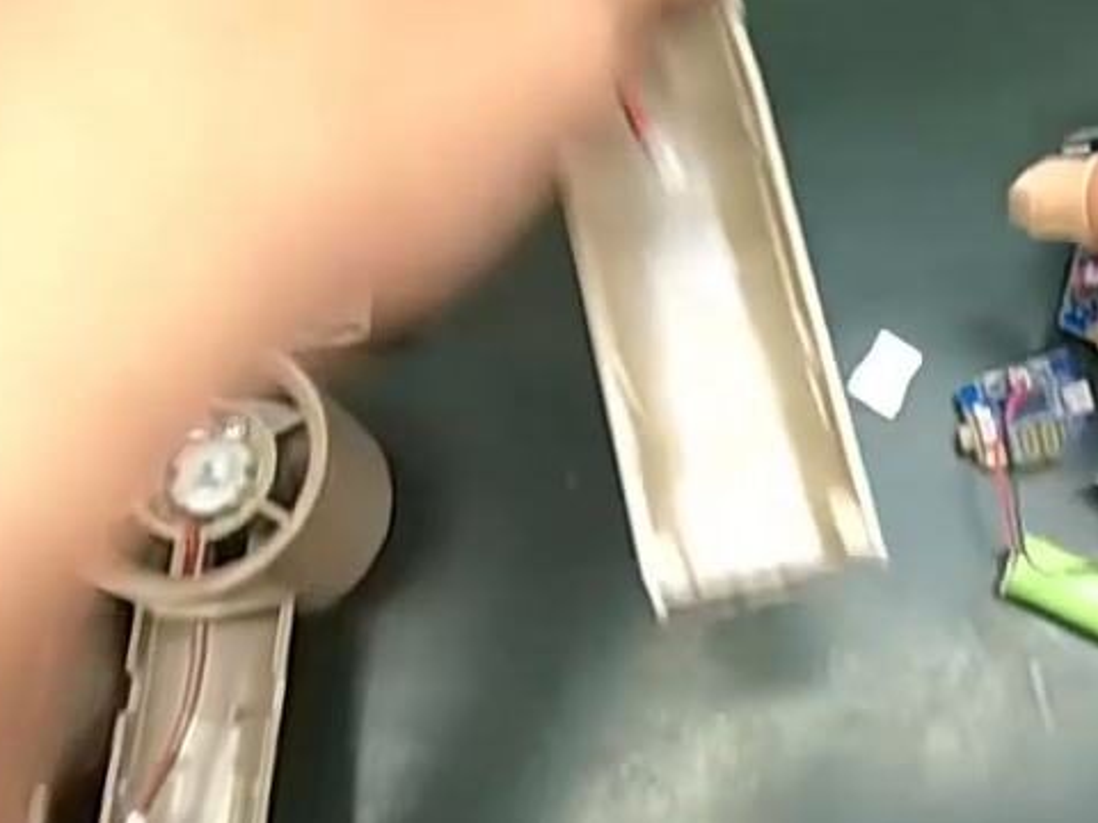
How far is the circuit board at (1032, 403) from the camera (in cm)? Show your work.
Endpoints: (952, 408), (1094, 408)
Real size ≈ 3.4 cm
Size in pixels = 1094 - 952 = 142 px
Focal length ≈ 1320 px
Depth = focal length * real size / size in pixels = 1320 * 3.4 / 142 = 31.6 cm
